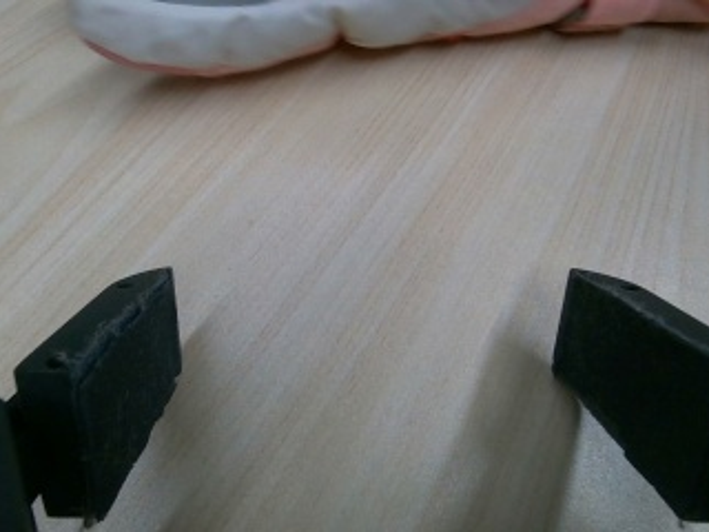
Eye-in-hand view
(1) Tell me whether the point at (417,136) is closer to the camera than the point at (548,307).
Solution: No
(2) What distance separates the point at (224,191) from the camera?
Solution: 4.8 in
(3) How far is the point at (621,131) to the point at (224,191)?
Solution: 4.4 in
